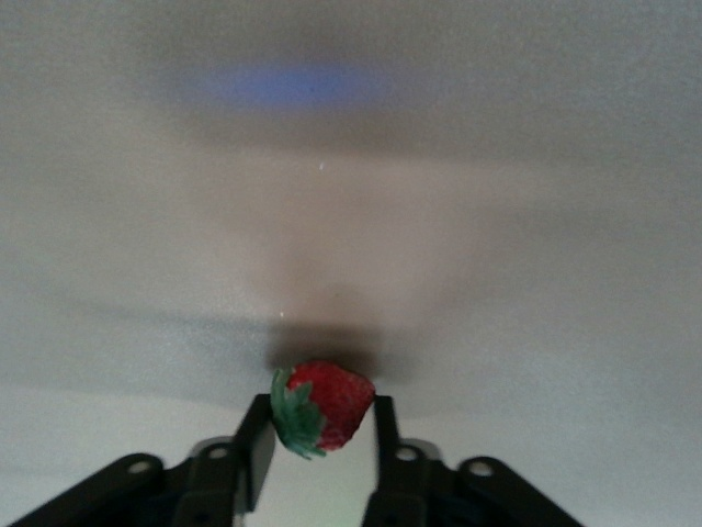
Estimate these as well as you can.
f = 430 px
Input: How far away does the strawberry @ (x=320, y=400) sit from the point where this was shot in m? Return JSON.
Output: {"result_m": 0.134}
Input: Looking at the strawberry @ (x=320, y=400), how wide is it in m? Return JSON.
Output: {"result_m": 0.031}
